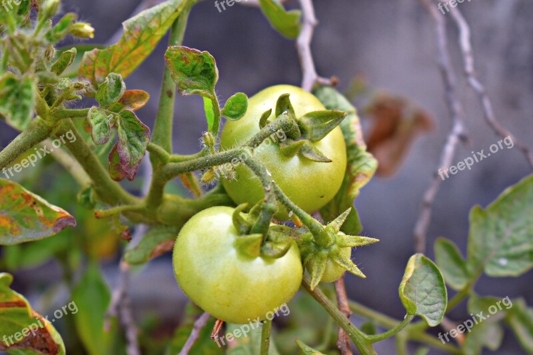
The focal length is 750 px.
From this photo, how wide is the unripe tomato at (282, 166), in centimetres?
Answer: 5.2 centimetres.
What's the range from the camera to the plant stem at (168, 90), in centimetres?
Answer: 33.4 centimetres.
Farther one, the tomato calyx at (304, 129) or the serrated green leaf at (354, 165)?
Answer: The serrated green leaf.
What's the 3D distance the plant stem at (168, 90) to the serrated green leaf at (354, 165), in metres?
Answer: 0.091 metres.
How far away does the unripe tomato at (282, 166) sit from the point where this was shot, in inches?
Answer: 11.6 inches.
